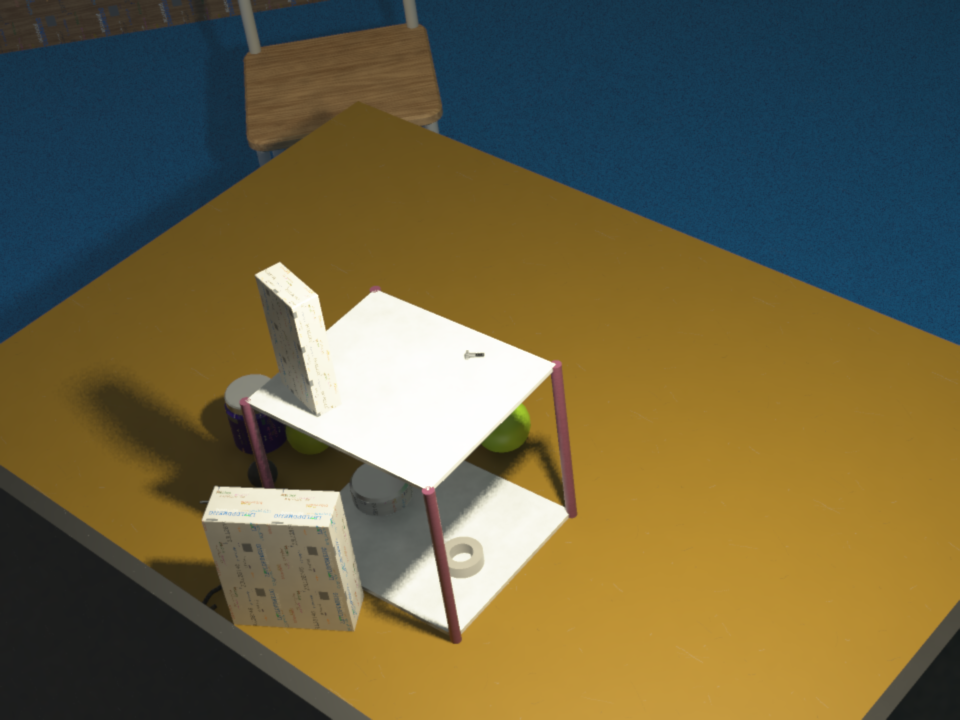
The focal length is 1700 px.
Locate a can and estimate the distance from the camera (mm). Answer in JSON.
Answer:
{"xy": [378, 492], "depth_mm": 2325}

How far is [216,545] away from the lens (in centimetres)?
212.7

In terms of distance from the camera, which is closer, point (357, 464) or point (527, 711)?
point (527, 711)

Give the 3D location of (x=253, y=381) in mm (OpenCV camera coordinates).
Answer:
(-327, 31, 2449)

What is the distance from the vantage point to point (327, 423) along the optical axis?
2.097m

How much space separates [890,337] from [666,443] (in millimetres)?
392

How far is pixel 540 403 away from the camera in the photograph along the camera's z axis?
248.6cm

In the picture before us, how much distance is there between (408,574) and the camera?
88.72 inches

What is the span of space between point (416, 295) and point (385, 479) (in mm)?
454

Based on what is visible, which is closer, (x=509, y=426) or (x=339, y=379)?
(x=339, y=379)

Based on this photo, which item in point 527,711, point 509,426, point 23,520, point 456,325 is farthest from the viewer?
point 509,426

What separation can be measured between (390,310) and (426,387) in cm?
16.7

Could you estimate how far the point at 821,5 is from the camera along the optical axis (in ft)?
15.752

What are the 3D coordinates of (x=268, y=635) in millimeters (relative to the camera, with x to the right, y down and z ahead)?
(-275, 358, 2210)

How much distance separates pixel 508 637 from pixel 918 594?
520mm

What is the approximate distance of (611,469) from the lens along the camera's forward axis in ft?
7.769

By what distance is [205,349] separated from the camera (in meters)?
2.665

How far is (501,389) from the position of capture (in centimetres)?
210.9
